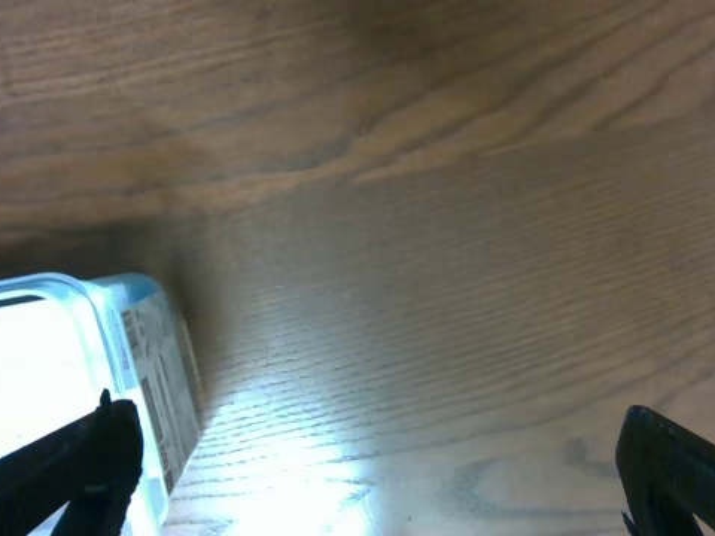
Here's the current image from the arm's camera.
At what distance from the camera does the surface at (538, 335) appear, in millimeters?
Somewhere near 285 mm.
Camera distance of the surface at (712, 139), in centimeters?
Approximately 27.3 cm.
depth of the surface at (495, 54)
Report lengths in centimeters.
The depth is 26.7 cm.
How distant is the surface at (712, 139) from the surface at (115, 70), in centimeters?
About 34.2 cm apart.
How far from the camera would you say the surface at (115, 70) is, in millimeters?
It's 266 mm away.
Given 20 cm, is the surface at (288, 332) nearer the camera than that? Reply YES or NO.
NO.
